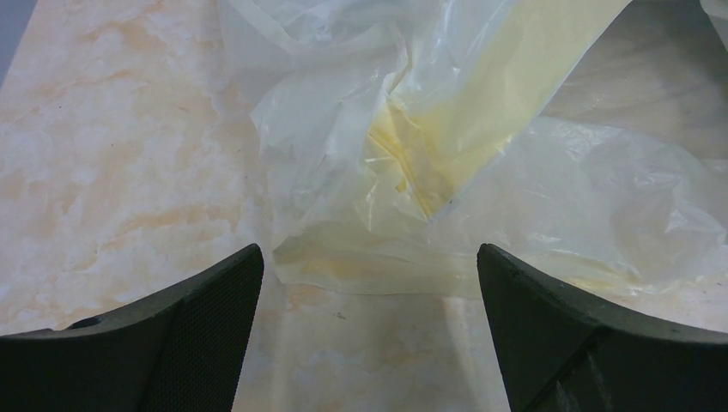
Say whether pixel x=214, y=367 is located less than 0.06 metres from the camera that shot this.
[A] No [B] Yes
[A] No
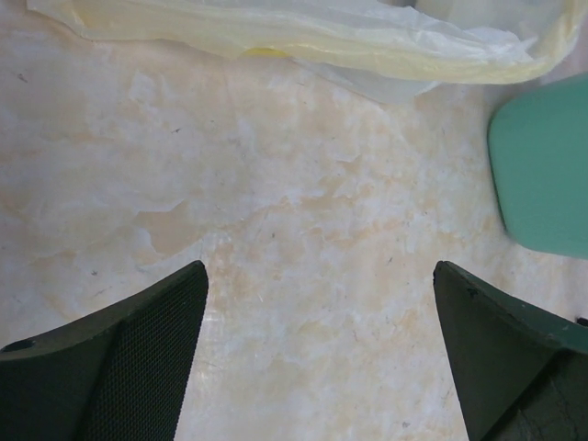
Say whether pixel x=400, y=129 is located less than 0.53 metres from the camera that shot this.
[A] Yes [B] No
[A] Yes
